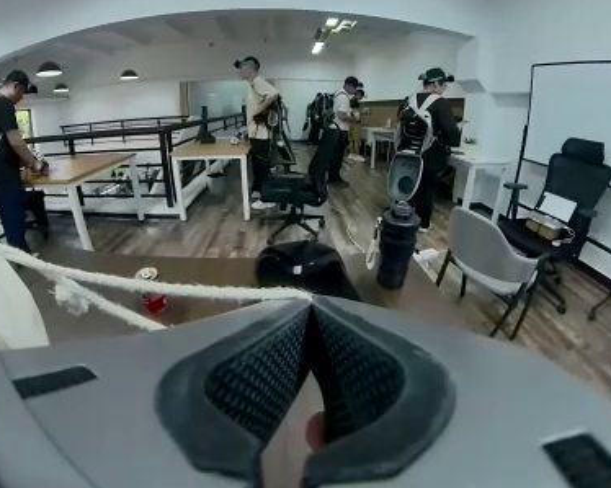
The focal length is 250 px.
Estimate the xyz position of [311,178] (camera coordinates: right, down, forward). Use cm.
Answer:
(4.7, -55.6, 205.7)

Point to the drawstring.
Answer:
(149, 292)

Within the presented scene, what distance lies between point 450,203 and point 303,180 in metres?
2.15

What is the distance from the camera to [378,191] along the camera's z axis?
10.970 ft

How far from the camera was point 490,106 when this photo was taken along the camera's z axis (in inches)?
81.23

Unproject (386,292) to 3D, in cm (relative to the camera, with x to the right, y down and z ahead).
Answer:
(19.1, 12.2, 58.8)

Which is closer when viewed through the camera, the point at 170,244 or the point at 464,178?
the point at 170,244

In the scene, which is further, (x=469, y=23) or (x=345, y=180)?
(x=345, y=180)

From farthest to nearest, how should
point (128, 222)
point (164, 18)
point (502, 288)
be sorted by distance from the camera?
point (128, 222)
point (164, 18)
point (502, 288)

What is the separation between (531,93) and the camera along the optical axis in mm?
1404

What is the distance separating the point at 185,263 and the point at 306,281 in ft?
1.15

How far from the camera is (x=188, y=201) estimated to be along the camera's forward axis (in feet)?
9.02

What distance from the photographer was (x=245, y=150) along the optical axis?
2.29 meters

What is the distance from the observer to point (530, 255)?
48.57 inches

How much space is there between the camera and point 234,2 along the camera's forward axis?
148.2cm

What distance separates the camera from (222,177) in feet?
10.63

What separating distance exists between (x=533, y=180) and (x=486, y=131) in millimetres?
854

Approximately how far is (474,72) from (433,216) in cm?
174.6
